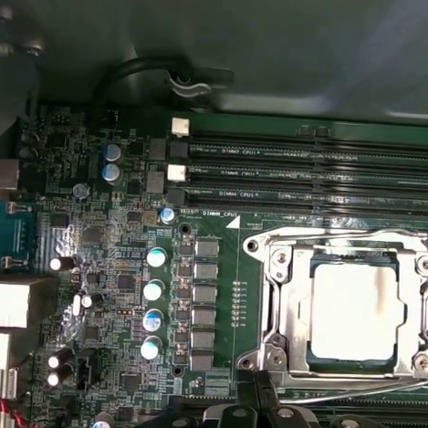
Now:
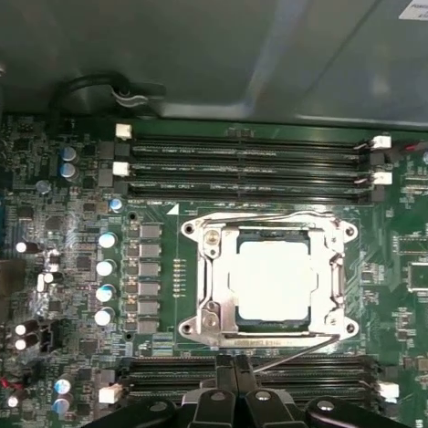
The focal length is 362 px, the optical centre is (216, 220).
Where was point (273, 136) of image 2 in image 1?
[355, 136]
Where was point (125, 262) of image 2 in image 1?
[175, 283]
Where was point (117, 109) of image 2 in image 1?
[170, 99]
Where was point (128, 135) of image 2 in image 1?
[185, 132]
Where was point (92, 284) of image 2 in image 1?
[136, 308]
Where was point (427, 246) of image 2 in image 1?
out of view
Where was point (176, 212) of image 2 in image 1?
[237, 225]
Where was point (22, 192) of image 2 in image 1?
[56, 196]
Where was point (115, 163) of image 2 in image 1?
[170, 166]
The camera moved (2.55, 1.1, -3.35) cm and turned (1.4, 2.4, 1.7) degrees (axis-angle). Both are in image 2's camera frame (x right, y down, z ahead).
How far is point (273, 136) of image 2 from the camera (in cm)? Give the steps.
Same point in image 1: (355, 136)
Lens distortion: small
Without the rotation = (355, 136) rotated by (-1.4, -2.4, -1.7) degrees = (335, 143)
Disparity in x = 335 - 273 = 62 px
Pixels from centre = 335 - 216 = 119 px
Depth = (focal length × move right - pixels from centre × move ahead) / disparity = (362 × 2.55 - 119 × (-3.35)) / 62 = (923.1 - (-398.65)) / 62 = 1321.75 / 62 = 21.3 cm
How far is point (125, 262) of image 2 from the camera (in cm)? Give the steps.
Same point in image 1: (175, 283)
Lens distortion: small
Without the rotation = (175, 283) rotated by (-1.4, -2.4, -1.7) degrees = (161, 294)
Disparity in x = 161 - 125 = 36 px
Pixels from centre = 161 - 216 = -55 px
Depth = (focal length × move right - pixels from centre × move ahead) / disparity = (362 × 2.55 - (-55) × (-3.35)) / 36 = (923.1 - 184.25) / 36 = 738.85 / 36 = 20.5 cm
